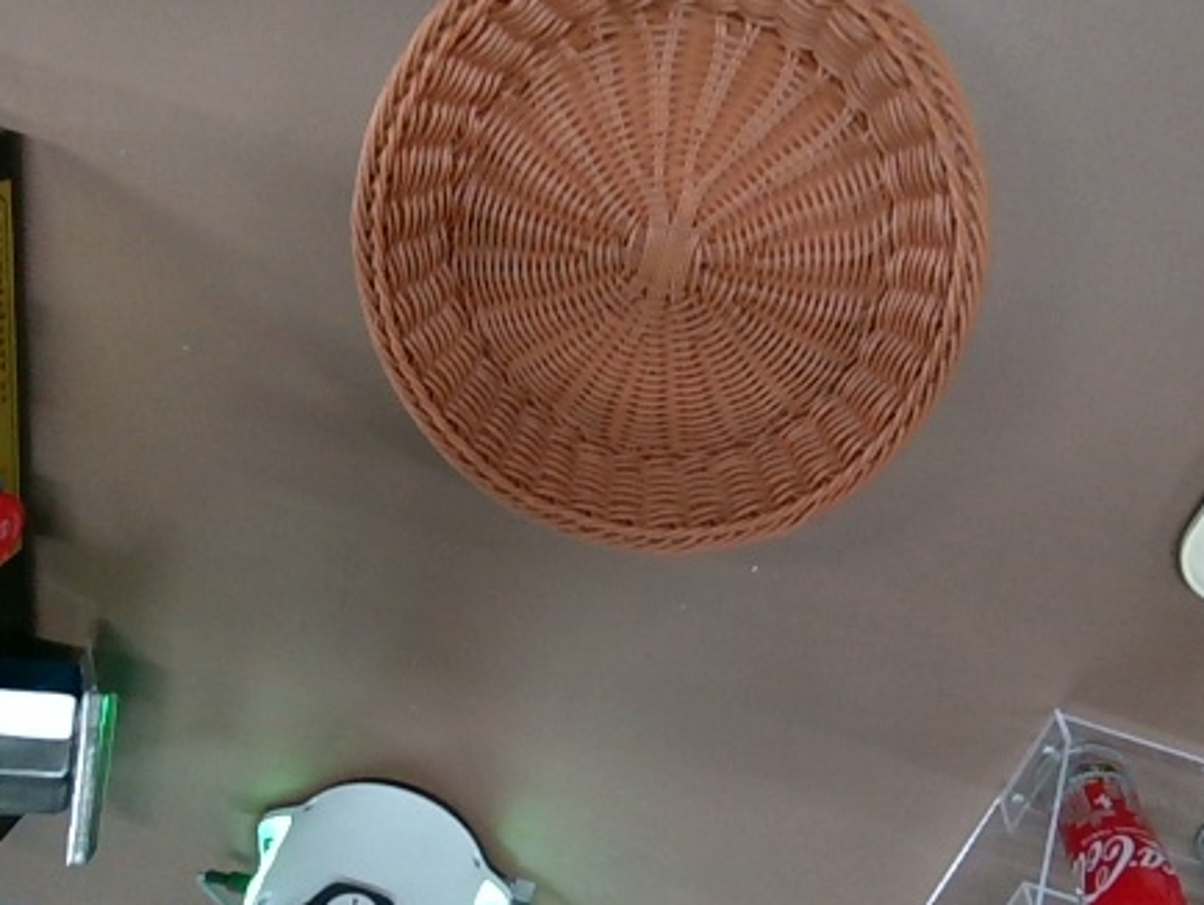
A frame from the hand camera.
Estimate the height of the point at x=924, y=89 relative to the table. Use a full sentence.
Relative to the table, the height of the point at x=924, y=89 is 2.1 inches.

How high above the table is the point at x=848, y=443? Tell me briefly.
The point at x=848, y=443 is 1.7 inches above the table.

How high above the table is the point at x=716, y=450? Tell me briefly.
The point at x=716, y=450 is 0.6 inches above the table.

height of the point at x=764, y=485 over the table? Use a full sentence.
Relative to the table, the height of the point at x=764, y=485 is 1.5 inches.

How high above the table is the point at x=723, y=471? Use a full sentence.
Relative to the table, the height of the point at x=723, y=471 is 1.0 inches.

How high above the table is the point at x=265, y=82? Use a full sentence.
Relative to the table, the height of the point at x=265, y=82 is 0.0 inches.

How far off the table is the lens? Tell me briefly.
The camera is 22.1 inches above the table.

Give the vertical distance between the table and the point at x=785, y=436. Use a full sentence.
Relative to the table, the height of the point at x=785, y=436 is 0.8 inches.

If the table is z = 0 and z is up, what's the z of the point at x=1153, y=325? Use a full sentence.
Relative to the table, the height of the point at x=1153, y=325 is 0.0 inches.

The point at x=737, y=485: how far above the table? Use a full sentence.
Relative to the table, the height of the point at x=737, y=485 is 1.3 inches.

